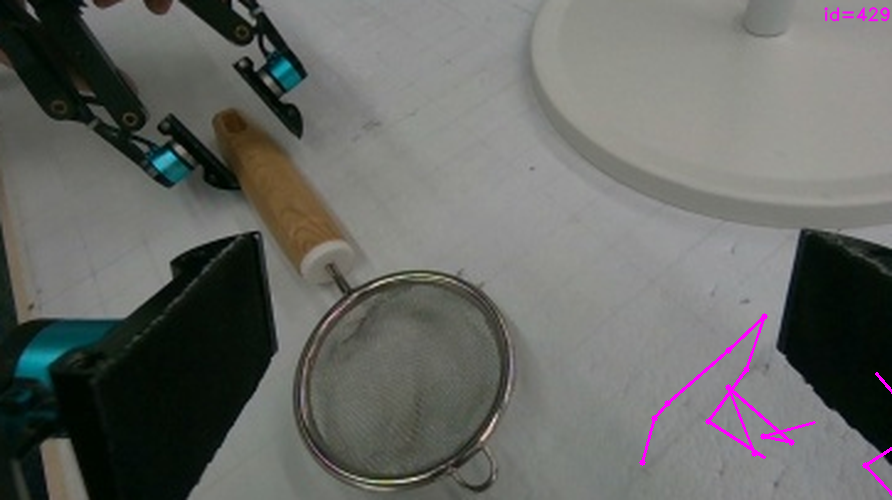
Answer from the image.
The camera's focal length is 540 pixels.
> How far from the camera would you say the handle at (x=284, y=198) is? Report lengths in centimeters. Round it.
21 centimetres
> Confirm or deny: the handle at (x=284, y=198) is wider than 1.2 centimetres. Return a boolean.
true
